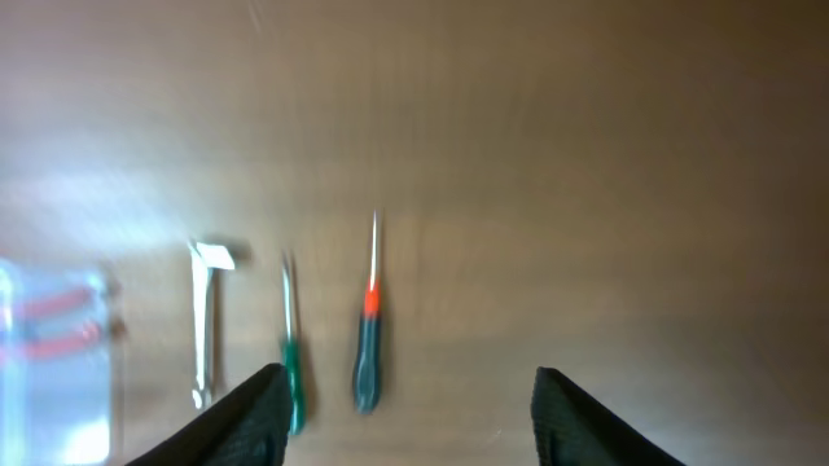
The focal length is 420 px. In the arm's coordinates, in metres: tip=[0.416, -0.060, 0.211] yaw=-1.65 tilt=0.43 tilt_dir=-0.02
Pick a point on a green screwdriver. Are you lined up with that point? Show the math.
Green screwdriver: pixel (292, 342)
Where the gripper would land: (420, 278)
Offset right in the picture ≈ -0.099 m
Offset up in the picture ≈ -0.051 m
Picture right, in the arm's axes = (cos(yaw), sin(yaw)) = (cos(-1.65), sin(-1.65)) = (-0.079, -0.997)
Picture up, in the arm's axes = (-sin(yaw), cos(yaw)) = (0.997, -0.079)
Move = offset right × picture right + offset up × picture up = -0.099 × (-0.079, -0.997) + (-0.051) × (0.997, -0.079) = (-0.043, 0.103) m
Goal = tip + move = (0.416, -0.060) + (-0.043, 0.103) = (0.373, 0.043) m
Length of the move = √((-0.043)² + 0.103²) = 0.112 m
Lined up (within 0.02 m)? 0.112 ≥ 0.02, so no
